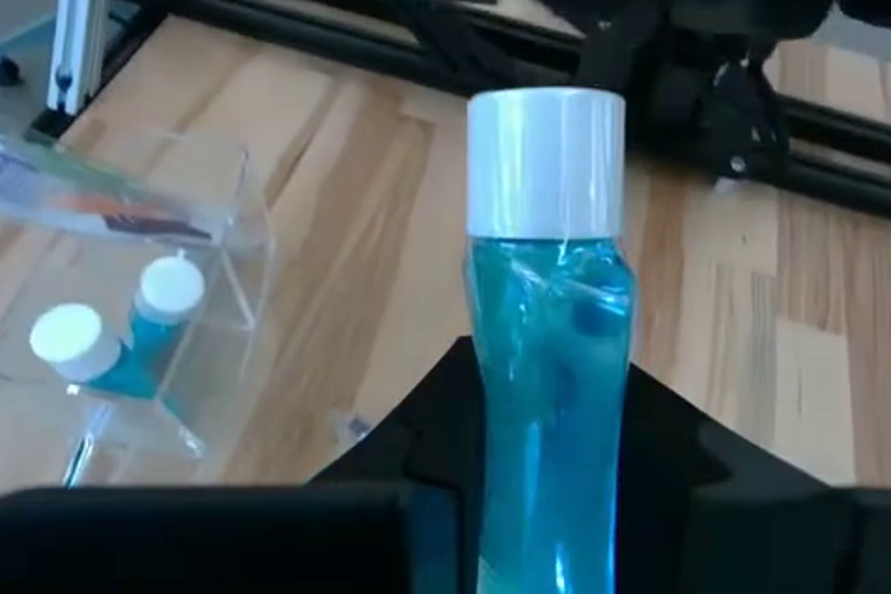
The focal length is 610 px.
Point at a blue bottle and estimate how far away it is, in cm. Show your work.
Pixel: (544, 333)
Opposite edges: (473, 340), (632, 340)
Apparent size = 632 - 473 = 159 px
Physical size ≈ 2.2 cm
Distance from the camera = focal length · physical size / apparent size = 610 · 2.2 / 159 = 8.4 cm
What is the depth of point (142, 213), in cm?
23.8
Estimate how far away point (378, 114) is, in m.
0.414
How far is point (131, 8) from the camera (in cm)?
43.1
